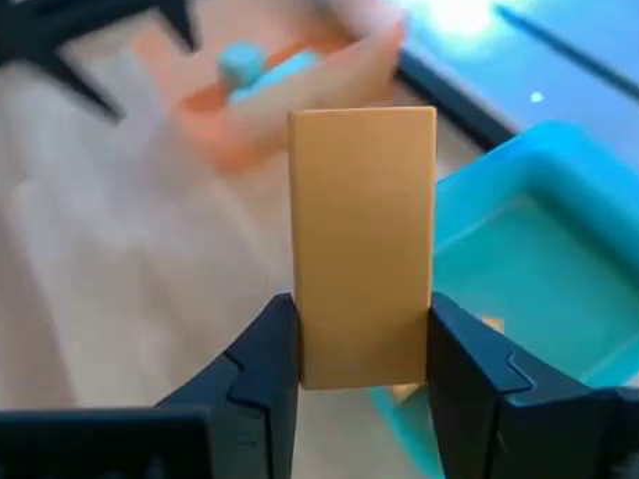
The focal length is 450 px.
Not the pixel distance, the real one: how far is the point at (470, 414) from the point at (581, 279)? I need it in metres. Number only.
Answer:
0.255
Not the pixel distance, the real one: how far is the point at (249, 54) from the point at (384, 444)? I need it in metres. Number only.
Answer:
0.316
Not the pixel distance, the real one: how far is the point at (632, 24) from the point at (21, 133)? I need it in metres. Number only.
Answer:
2.357
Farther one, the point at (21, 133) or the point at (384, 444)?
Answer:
point at (21, 133)
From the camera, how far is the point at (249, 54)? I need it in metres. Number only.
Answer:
0.382
